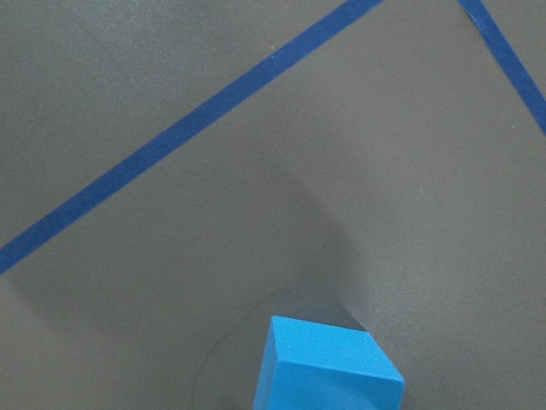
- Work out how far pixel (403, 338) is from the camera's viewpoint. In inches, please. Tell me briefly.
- Seen from the camera, pixel (403, 338) lies at a depth of 7.9 inches.
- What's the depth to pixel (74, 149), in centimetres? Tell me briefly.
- Pixel (74, 149) has a depth from the camera of 18.7 centimetres.
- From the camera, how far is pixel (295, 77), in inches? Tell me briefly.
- Relative to the camera, pixel (295, 77) sits at a depth of 7.5 inches.
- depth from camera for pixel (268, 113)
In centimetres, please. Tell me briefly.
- Measured from the camera, pixel (268, 113) is 19.1 centimetres away.
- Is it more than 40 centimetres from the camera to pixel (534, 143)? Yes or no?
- no
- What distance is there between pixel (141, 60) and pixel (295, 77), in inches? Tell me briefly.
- The straight-line distance between pixel (141, 60) and pixel (295, 77) is 2.9 inches.
